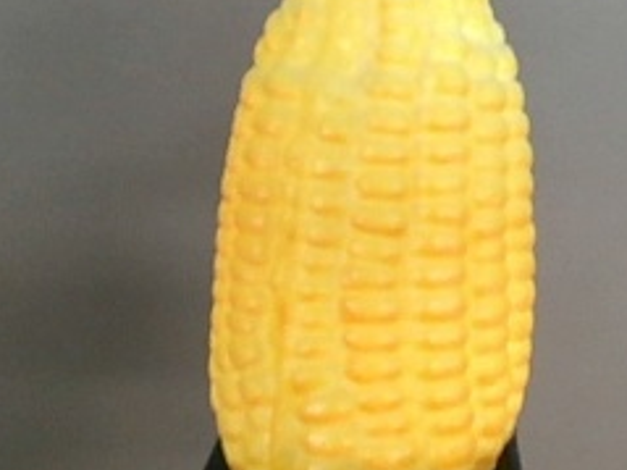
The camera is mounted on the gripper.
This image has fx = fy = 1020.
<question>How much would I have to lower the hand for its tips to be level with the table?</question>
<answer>215 mm</answer>
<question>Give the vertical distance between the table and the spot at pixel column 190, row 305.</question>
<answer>0 mm</answer>
